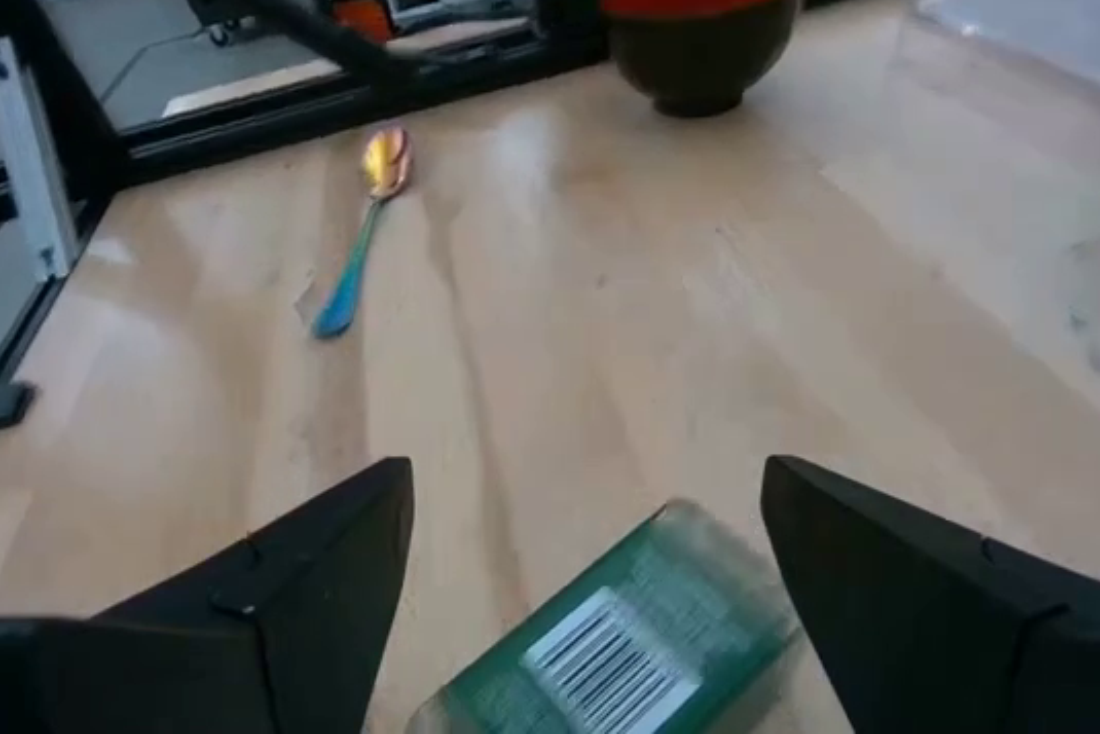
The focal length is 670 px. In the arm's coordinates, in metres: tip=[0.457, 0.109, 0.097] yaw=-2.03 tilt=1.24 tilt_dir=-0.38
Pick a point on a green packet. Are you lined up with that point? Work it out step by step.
Green packet: pixel (632, 632)
Going straight down, the gripper lands at: (623, 629)
Error right in the image ≈ 0.001 m
Error up in the image ≈ 0.000 m
Image right, in the arm's axes = (cos(yaw), sin(yaw)) = (cos(-2.03), sin(-2.03)) = (-0.443, -0.896)
Image up, in the arm's axes = (-sin(yaw), cos(yaw)) = (0.896, -0.443)
Move = error right * image right + error up * image up = 0.001 * (-0.443, -0.896) + 0.000 * (0.896, -0.443) = (0.000, -0.001) m
Goal = tip + move = (0.457, 0.109) + (0.000, -0.001) = (0.457, 0.108) m
Length of the move = sqrt(0.000^2 + (-0.001)^2) = 0.001 m
Lined up (within 0.02 m)? 0.001 < 0.02, so yes
